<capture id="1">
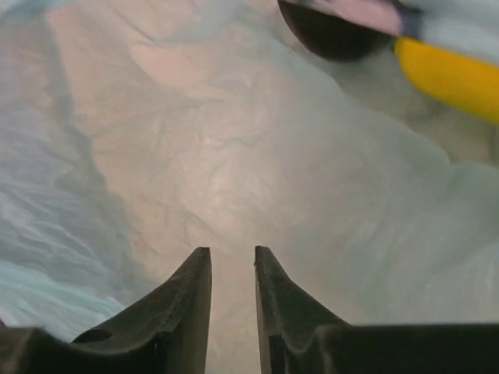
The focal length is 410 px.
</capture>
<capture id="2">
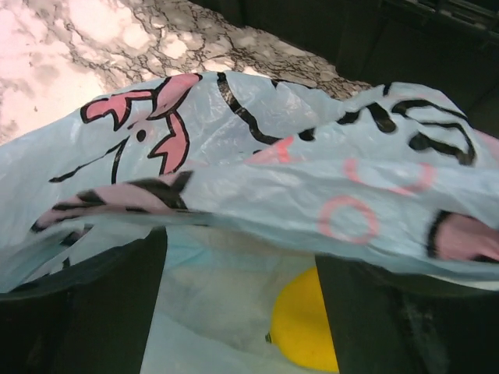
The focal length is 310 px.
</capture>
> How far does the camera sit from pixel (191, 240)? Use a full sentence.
The distance from the camera to pixel (191, 240) comes out to 22.8 cm.
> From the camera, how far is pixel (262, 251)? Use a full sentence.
Pixel (262, 251) sits 22.4 cm from the camera.
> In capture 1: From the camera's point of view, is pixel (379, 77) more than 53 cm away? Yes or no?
No.
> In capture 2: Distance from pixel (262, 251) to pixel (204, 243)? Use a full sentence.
The estimated distance from pixel (262, 251) to pixel (204, 243) is 4.3 cm.
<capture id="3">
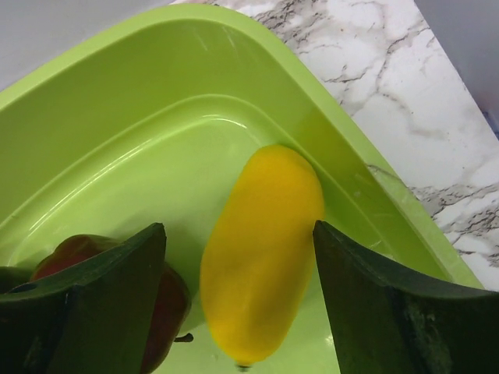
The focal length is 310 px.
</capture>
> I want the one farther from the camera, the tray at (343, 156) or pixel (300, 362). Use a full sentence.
Looking at the tray at (343, 156) and pixel (300, 362), the one further back is pixel (300, 362).
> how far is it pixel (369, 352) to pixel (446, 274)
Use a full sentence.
The actual distance between pixel (369, 352) and pixel (446, 274) is close to 7.1 cm.
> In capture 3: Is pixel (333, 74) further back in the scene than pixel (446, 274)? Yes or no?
Yes.
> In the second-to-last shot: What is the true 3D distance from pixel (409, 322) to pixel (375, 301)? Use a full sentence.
Pixel (409, 322) and pixel (375, 301) sit about 1.6 cm from each other.
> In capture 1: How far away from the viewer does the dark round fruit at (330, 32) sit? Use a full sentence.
Measured from the camera, the dark round fruit at (330, 32) is 23.6 cm away.
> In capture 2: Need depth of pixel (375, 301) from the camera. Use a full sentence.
The distance from the camera to pixel (375, 301) comes out to 7.6 cm.
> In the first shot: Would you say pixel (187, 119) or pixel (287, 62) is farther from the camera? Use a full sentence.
Comparing pixel (187, 119) with pixel (287, 62), the object at greater depth is pixel (187, 119).
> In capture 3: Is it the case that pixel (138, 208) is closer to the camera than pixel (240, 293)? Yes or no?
No.
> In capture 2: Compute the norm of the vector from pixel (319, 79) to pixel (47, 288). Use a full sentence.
The estimated distance from pixel (47, 288) to pixel (319, 79) is 25.2 cm.
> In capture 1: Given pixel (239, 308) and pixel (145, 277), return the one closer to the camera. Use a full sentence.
Measured from the camera, the closer of pixel (239, 308) and pixel (145, 277) is pixel (239, 308).
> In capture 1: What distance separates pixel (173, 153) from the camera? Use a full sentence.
The picture puts pixel (173, 153) at a depth of 31.5 cm.
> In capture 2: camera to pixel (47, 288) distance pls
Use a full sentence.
Measured from the camera, pixel (47, 288) is 7.3 cm away.
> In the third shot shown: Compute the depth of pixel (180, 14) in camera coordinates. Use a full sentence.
The depth of pixel (180, 14) is 14.4 cm.
